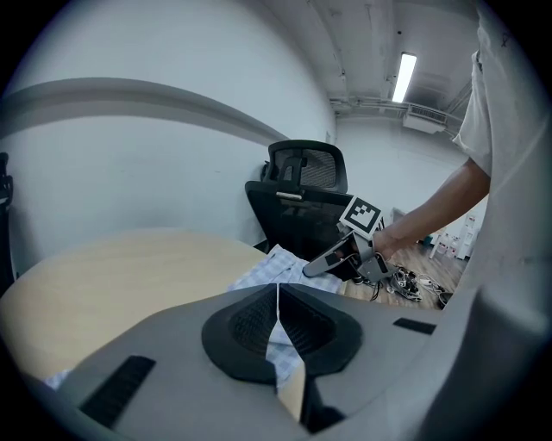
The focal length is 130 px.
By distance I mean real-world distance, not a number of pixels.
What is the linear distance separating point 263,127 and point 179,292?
1.420m

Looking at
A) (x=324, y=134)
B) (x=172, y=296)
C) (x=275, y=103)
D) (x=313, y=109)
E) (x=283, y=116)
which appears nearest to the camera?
(x=172, y=296)

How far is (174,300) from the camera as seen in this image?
0.186 m

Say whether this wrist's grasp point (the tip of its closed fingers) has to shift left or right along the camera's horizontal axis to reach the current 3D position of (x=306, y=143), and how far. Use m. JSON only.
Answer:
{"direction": "right", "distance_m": 0.087}

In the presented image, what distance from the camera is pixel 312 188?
1.369 ft

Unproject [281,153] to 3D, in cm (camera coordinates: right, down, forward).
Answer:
(1.8, -25.4, 46.2)

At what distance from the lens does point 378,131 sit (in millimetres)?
2475

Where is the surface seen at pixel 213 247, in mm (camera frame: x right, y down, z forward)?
(-200, 86, 384)

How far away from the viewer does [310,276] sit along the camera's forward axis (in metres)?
0.240

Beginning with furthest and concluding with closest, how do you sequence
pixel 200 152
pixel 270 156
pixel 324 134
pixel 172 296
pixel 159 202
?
pixel 324 134 > pixel 200 152 > pixel 159 202 > pixel 270 156 > pixel 172 296

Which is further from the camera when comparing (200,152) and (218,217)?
(218,217)

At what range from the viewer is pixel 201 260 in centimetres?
31.5

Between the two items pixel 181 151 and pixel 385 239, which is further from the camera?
pixel 181 151

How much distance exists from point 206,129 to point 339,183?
1000 mm

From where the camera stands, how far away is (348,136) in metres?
2.973

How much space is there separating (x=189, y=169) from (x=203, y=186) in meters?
0.175

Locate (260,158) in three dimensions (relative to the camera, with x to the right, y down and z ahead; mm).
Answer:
(-176, -681, 1354)

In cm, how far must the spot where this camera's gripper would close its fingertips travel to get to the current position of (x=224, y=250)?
32.1

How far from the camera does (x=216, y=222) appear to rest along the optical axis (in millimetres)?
1117

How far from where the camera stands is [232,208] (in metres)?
1.223

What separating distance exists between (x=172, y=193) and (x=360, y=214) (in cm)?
102.1

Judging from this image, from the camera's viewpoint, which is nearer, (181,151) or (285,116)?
(181,151)

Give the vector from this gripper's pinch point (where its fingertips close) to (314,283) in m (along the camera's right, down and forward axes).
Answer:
(0.065, 0.071, 0.126)

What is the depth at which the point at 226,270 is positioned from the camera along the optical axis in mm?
297

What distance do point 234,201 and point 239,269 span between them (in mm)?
1015

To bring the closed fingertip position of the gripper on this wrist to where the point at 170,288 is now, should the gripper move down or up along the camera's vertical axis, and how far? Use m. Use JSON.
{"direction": "down", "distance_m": 0.088}

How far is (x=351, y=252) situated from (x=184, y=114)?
116.2cm
